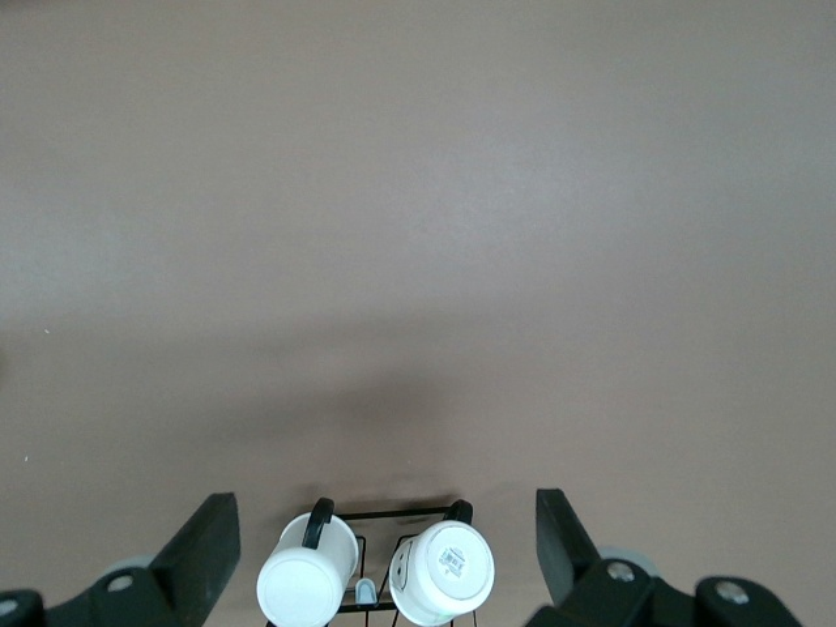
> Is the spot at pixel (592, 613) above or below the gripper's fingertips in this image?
Below.
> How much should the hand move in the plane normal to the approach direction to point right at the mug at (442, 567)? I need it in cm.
Right by 3.5 centimetres, then down by 23.0 centimetres.
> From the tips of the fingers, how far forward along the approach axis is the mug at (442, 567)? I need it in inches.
Approximately 12.4 inches.
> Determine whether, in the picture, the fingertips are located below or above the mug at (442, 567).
Above.
